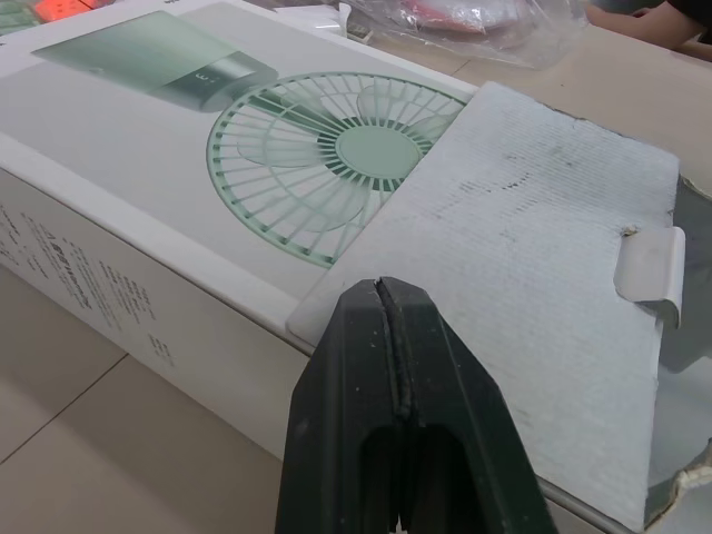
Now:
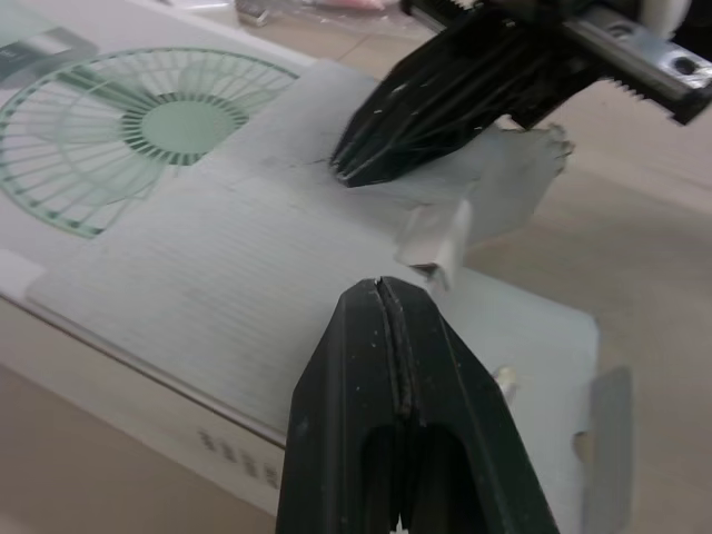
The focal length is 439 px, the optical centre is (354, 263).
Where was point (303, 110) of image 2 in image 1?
[481, 136]
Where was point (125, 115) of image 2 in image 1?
[319, 139]
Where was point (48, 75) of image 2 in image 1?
[241, 98]
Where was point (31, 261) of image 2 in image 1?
[281, 286]
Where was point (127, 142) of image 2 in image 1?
[329, 167]
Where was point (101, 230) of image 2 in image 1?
[332, 259]
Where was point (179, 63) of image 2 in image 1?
[353, 88]
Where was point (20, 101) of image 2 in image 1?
[224, 124]
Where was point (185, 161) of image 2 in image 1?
[386, 187]
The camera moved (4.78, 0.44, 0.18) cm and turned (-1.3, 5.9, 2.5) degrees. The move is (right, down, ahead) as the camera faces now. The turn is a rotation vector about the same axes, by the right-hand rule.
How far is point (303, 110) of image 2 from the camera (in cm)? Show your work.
In image 1: (481, 136)
Lens distortion: small
Corrected for the turn = (481, 136) rotated by (1.3, -5.9, -2.5) degrees = (428, 124)
Parallax in x = 428 - 303 = 125 px
Pixels from centre = 428 - 354 = 74 px
Depth = (focal length · move right - pixels from centre · move ahead) / parallax = (439 · 4.78 - 74 · 0.18) / 125 = (2098.42 - 13.32) / 125 = 2085.1 / 125 = 16.7 cm
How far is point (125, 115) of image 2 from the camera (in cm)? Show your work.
In image 1: (319, 139)
Lens distortion: small
Corrected for the turn = (319, 139) rotated by (1.3, -5.9, -2.5) degrees = (267, 129)
Parallax in x = 267 - 125 = 142 px
Pixels from centre = 267 - 354 = -87 px
Depth = (focal length · move right - pixels from centre · move ahead) / parallax = (439 · 4.78 - (-87) · 0.18) / 142 = (2098.42 - (-15.66)) / 142 = 2114.08 / 142 = 14.9 cm
